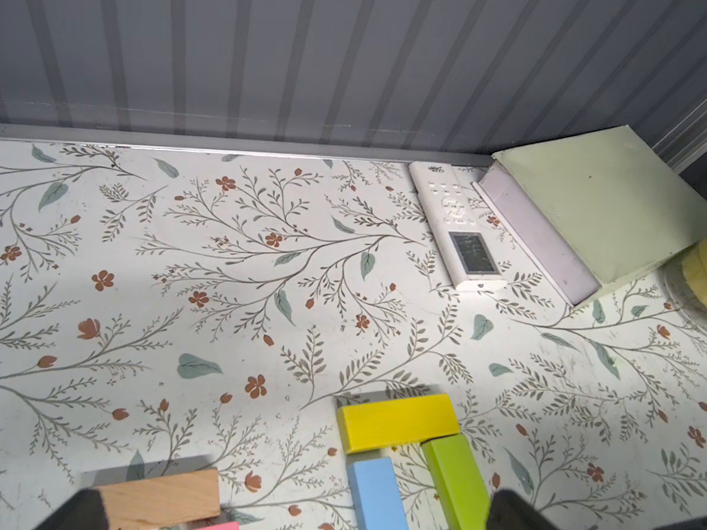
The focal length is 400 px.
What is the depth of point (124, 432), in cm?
26.2
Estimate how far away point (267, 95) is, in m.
0.435
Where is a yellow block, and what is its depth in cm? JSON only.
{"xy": [376, 425], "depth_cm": 28.8}
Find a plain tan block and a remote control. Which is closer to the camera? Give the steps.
Plain tan block: pixel (161, 502), depth ≈ 23.4 cm
Remote control: pixel (452, 220), depth ≈ 41.7 cm
Depths: 23.4 < 41.7
Closer: plain tan block
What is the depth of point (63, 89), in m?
0.392
